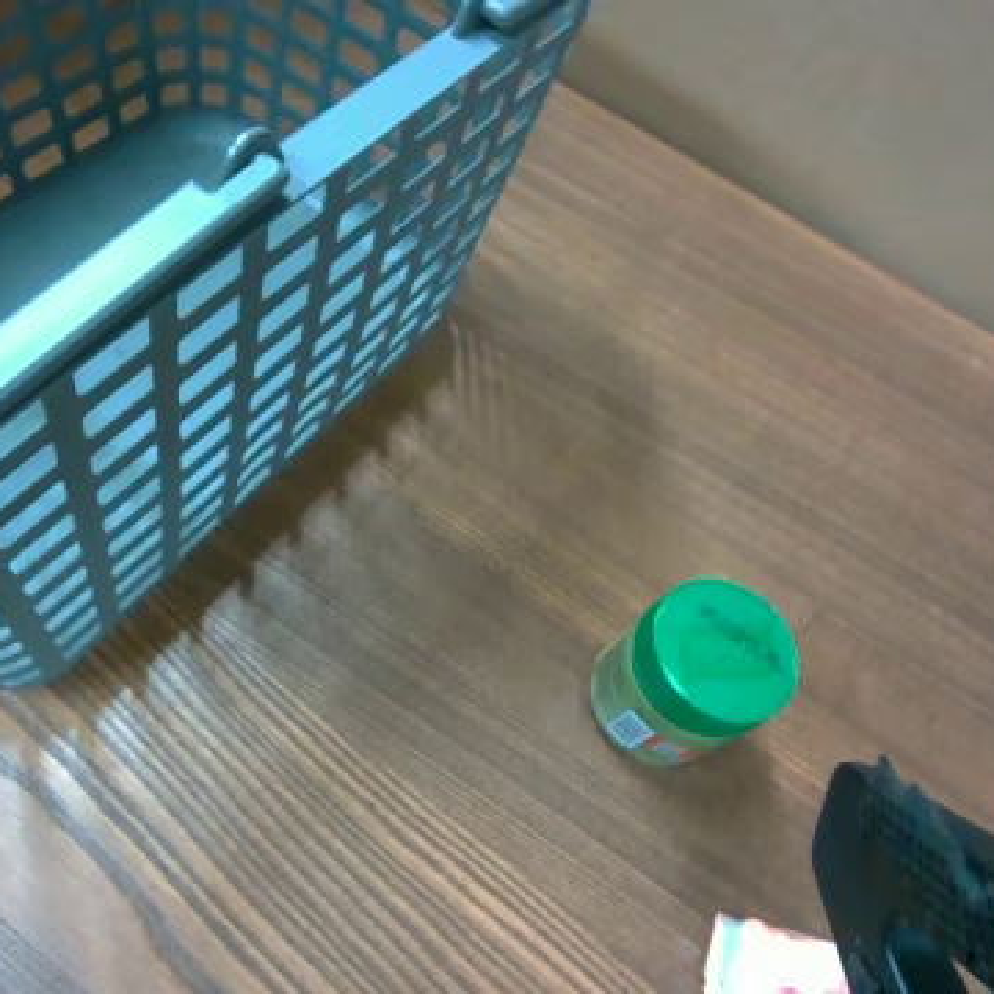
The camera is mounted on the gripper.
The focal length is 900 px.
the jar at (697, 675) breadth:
6.3 cm
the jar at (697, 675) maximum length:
9.6 cm
